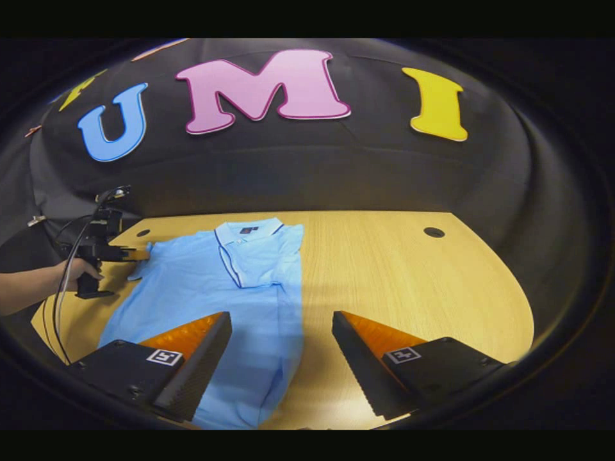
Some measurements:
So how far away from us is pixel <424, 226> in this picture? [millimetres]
The depth is 472 millimetres.

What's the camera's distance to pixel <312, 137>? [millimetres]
It's roughly 403 millimetres from the lens.

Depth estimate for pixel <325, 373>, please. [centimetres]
About 16.4 centimetres.

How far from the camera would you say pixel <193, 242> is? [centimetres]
It's about 44.7 centimetres away.

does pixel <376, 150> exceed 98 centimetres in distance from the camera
No.

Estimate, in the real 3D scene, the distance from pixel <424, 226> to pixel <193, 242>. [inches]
I'd say 25.1 inches.

